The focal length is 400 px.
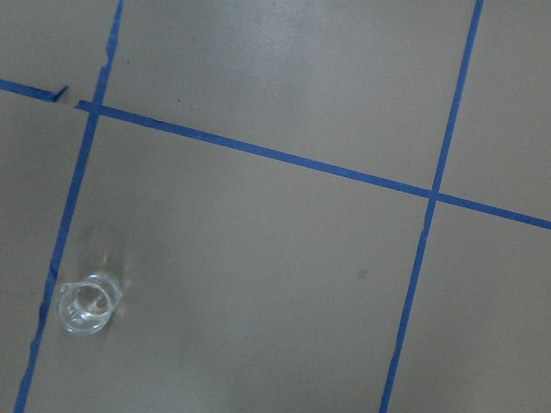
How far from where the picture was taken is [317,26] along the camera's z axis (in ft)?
1.504

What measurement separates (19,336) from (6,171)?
17.3 cm

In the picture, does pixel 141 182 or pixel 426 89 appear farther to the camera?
pixel 426 89

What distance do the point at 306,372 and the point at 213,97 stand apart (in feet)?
1.097

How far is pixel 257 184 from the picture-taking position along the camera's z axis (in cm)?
45.2

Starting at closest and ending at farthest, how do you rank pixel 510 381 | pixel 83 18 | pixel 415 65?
pixel 83 18, pixel 415 65, pixel 510 381

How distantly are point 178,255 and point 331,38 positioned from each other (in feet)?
0.994

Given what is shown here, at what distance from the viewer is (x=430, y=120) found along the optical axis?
484 millimetres

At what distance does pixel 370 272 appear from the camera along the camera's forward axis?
477mm

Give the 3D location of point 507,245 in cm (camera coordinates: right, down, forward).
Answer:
(29.3, 5.2, 50.5)

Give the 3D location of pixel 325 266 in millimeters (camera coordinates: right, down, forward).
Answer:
(57, 72, 467)

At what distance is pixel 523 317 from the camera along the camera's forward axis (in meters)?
0.512

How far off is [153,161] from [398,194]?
28.6 cm

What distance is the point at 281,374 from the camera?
0.462 metres

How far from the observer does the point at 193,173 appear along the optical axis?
44.0cm

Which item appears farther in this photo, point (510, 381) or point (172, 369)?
point (510, 381)

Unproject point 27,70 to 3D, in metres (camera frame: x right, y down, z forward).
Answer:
(-0.258, -0.139, 0.411)

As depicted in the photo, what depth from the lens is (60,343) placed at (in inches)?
16.64

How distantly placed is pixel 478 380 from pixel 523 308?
0.358ft

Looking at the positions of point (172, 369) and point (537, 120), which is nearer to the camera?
point (172, 369)

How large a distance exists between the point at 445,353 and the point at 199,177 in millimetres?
370

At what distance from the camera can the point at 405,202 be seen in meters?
0.481

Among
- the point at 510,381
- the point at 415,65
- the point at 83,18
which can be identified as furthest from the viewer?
the point at 510,381
